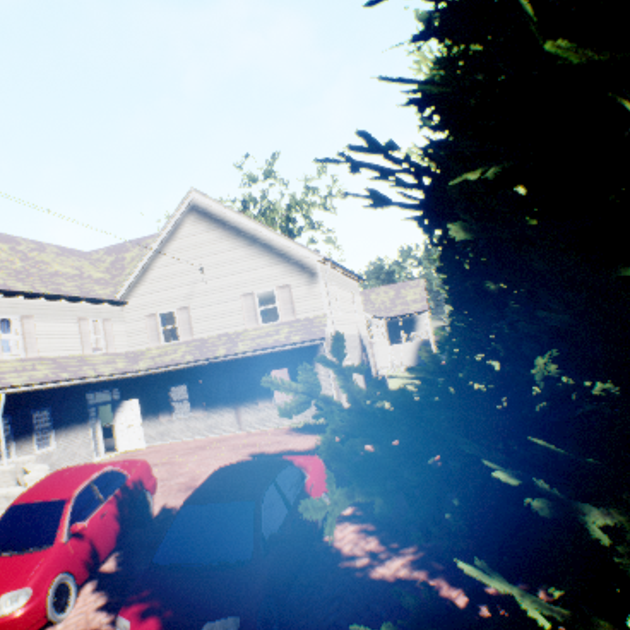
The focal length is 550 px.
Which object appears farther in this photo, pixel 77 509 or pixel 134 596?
pixel 77 509

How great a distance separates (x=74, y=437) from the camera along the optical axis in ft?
69.0

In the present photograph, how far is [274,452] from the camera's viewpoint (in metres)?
15.9

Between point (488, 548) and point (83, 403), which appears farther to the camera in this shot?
point (83, 403)

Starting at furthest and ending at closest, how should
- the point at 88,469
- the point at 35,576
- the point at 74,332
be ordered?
the point at 74,332 > the point at 88,469 > the point at 35,576

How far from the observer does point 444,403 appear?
2775 millimetres

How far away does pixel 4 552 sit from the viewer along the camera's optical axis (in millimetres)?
8646

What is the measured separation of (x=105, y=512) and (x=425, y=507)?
8.77 m

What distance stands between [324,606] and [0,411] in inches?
523

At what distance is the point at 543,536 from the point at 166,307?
947 inches

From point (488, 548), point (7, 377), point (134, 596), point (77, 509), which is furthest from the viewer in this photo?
point (7, 377)

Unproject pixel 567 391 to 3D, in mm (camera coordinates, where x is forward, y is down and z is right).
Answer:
(2869, 382, 1241)

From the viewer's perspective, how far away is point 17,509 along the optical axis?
9.41 m

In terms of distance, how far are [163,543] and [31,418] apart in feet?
45.5

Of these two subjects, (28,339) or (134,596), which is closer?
(134,596)

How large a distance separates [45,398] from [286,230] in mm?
38522

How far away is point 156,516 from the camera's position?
11.6 m

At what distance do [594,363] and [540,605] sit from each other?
1.69 m

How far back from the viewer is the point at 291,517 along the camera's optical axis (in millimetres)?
8273

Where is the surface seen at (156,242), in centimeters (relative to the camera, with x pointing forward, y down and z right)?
(2521, -341, -752)

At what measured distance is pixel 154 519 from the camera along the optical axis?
11.4m

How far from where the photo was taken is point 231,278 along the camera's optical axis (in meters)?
24.7

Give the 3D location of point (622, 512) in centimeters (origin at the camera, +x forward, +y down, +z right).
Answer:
(196, 67, 102)
